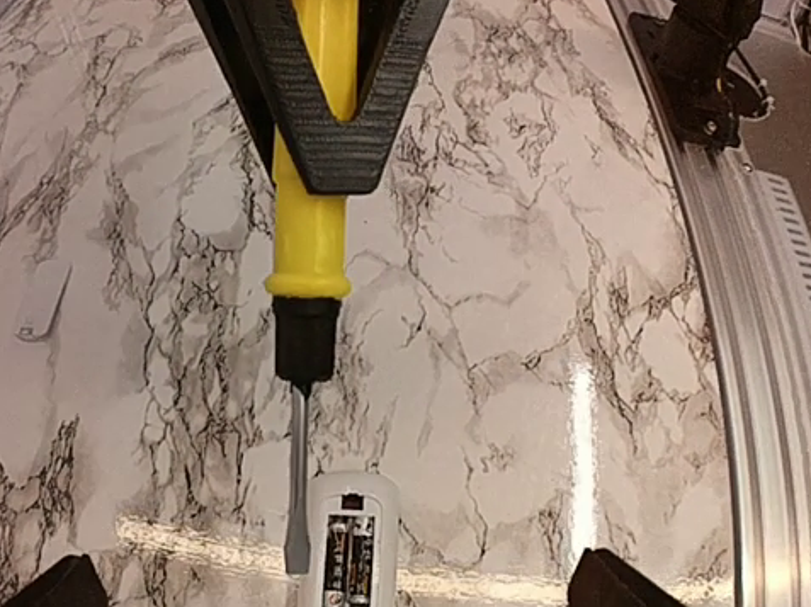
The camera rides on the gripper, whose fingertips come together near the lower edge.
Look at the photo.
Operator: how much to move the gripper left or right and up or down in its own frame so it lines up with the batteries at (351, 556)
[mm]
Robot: right by 8, down by 122
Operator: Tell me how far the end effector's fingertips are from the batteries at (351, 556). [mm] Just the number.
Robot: 166
